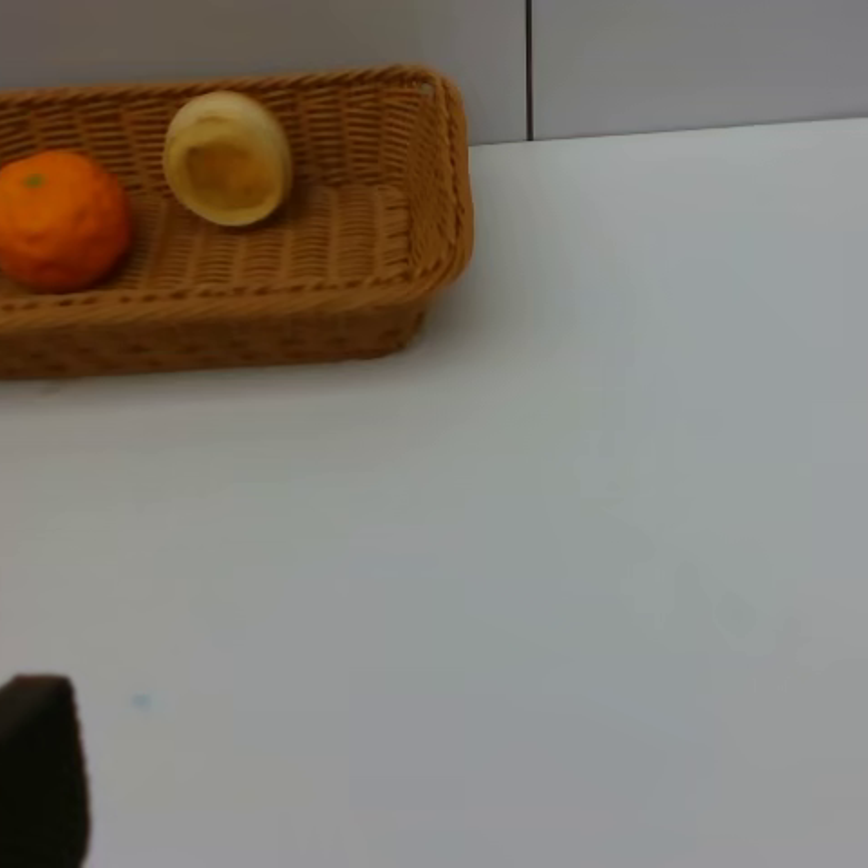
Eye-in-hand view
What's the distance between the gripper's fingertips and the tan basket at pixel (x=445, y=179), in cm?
~44.9 cm.
